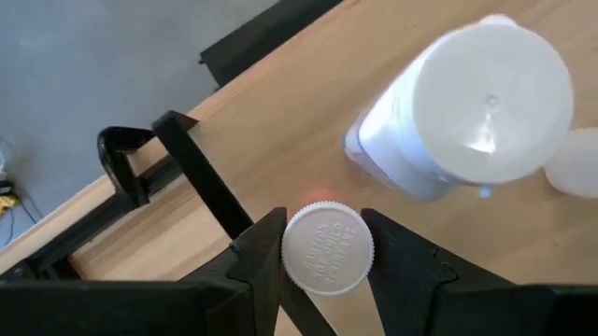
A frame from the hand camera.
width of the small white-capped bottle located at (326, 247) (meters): 0.03
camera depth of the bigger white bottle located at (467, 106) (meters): 0.07
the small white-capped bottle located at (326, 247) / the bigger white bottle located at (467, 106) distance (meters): 0.05
